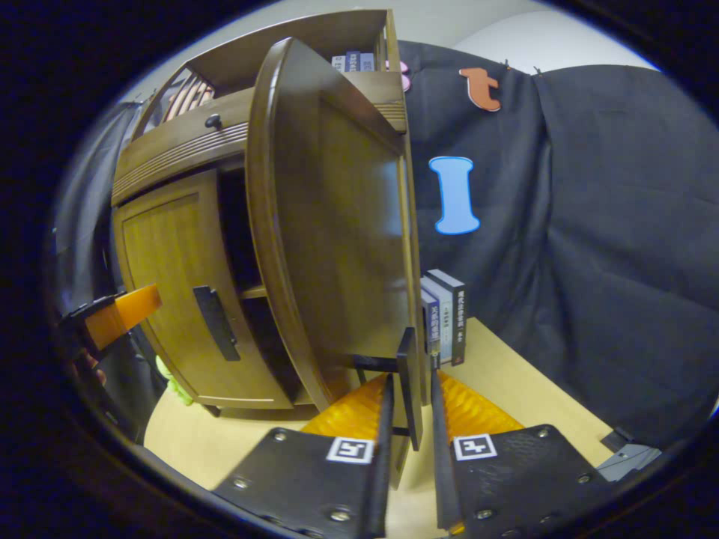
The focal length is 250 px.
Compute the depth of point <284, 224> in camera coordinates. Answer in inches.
3.7 in.
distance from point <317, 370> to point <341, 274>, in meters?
0.062 m.
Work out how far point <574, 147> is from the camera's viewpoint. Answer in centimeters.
51.4 cm.
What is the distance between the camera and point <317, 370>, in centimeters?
10.6 cm.
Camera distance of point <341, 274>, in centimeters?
13.9 cm.
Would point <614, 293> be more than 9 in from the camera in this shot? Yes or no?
Yes.
